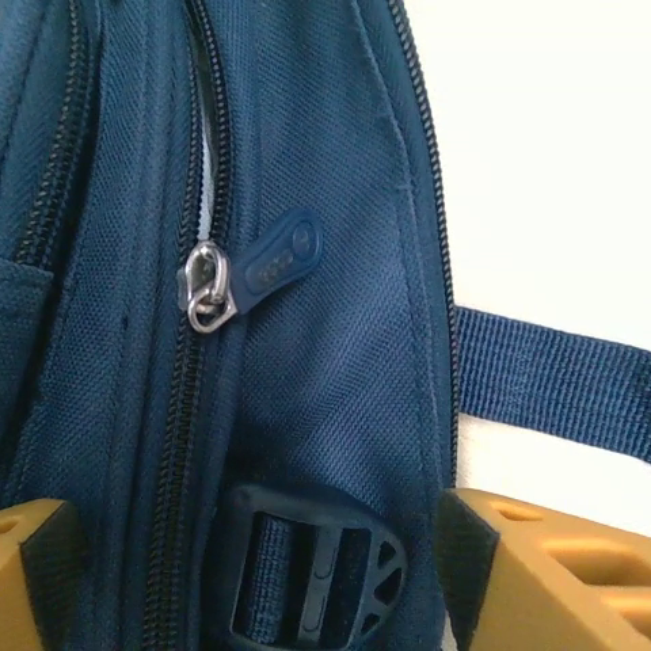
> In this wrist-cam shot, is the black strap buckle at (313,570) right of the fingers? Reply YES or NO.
YES
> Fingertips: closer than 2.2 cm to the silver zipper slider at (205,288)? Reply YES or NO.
NO
